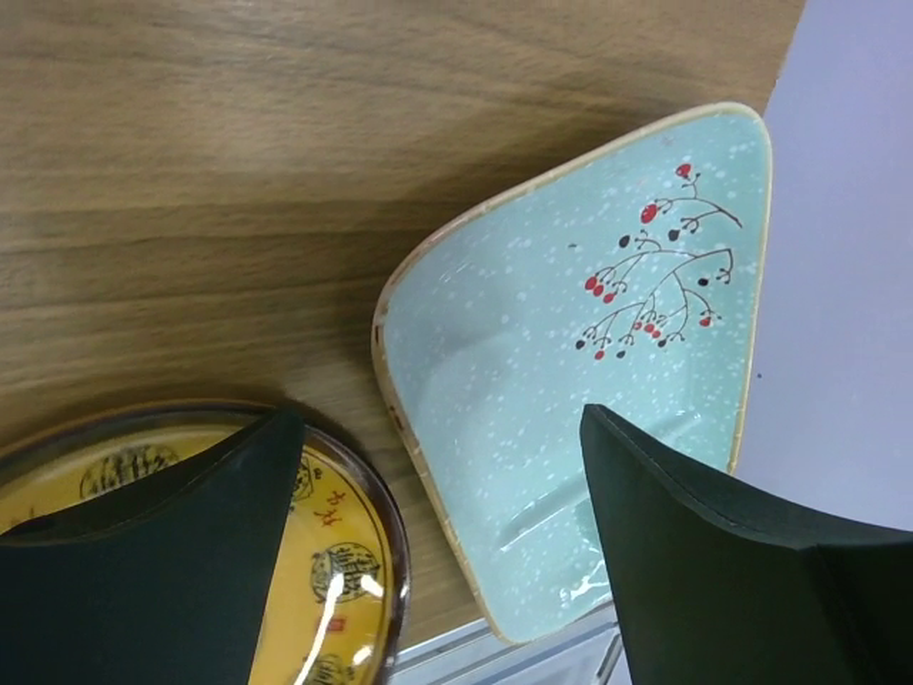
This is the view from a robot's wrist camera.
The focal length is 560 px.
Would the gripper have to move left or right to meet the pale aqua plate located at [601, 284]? Right.
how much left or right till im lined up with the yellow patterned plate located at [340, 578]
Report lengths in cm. Left: 3.4 centimetres.
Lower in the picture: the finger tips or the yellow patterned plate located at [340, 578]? The yellow patterned plate located at [340, 578].
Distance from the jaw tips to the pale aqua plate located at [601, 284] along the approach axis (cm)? 5.2 centimetres.
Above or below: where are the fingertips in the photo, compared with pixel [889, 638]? Above.
